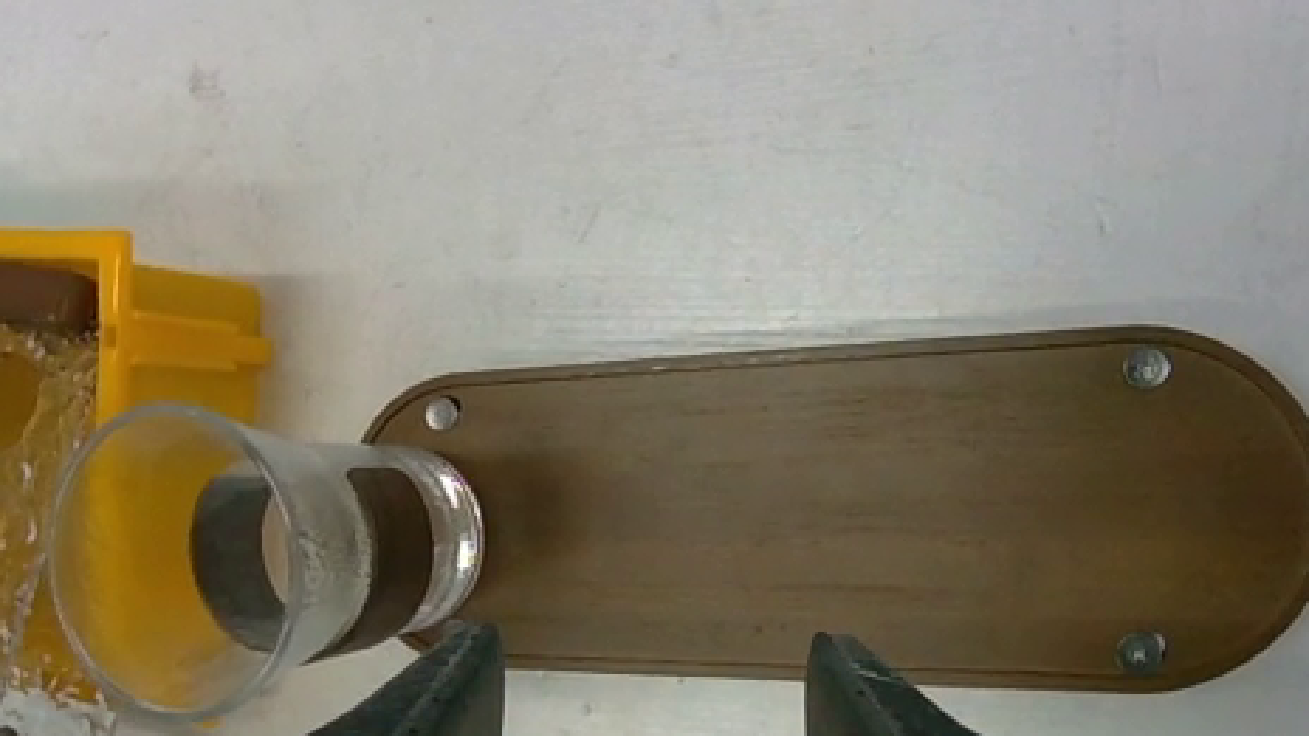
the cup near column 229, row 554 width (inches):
2.7
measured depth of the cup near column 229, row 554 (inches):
13.6
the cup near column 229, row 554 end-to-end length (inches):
4.7
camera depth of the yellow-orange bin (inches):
15.3
